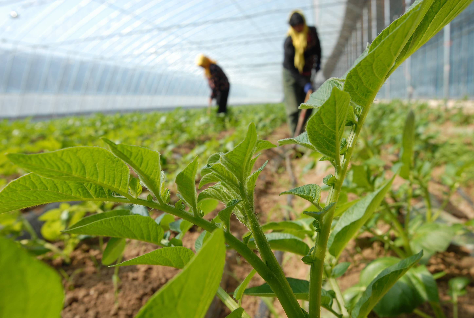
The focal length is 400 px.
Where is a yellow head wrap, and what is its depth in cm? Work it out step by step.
Location: (299, 42)
Edge pixels: (297, 10), (300, 72)
Apparent size = √((300 - 297)² + (72 - 10)²) = 62 px
Real size ≈ 73.6 cm
Distance = focal length · real size / apparent size = 400 · 73.6 / 62 = 474.8 cm
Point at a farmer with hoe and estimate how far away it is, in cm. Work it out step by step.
Location: (299, 69)
Edge pixels: (295, 134), (302, 13)
Apparent size = √((302 - 295)² + (134 - 13)²) = 121 px
Real size ≈ 147.1 cm
Distance = focal length · real size / apparent size = 400 · 147.1 / 121 = 486.3 cm
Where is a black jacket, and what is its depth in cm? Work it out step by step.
Location: (308, 56)
Edge pixels: (296, 81), (314, 26)
Apparent size = √((314 - 296)² + (81 - 26)²) = 58 px
Real size ≈ 70.1 cm
Distance = focal length · real size / apparent size = 400 · 70.1 / 58 = 483.4 cm
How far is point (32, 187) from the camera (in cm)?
140.9
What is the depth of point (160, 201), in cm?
143.4
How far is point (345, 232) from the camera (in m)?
1.56
